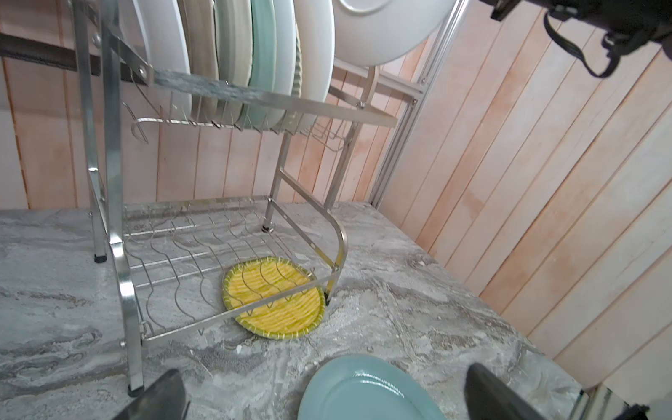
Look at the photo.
Question: Please report the distance between the lens and the spot at pixel (483, 233).
Answer: approx. 80.9 cm

Question: Camera-to-spot at pixel (591, 289) range?
Answer: approx. 64.7 cm

Question: Please tell me whether the spot at pixel (539, 20) or the spot at pixel (25, 384) is farther from the camera.
Answer: the spot at pixel (539, 20)

Question: Which has more distance from the camera: the spot at pixel (584, 76) or the spot at pixel (174, 351)?
Answer: the spot at pixel (584, 76)

Question: Give me the range from the camera to the spot at pixel (478, 206).
Answer: approx. 81.9 cm

Question: Length of the straight line joining the spot at pixel (539, 20) and the spot at pixel (174, 351)?
Answer: approx. 98.7 cm

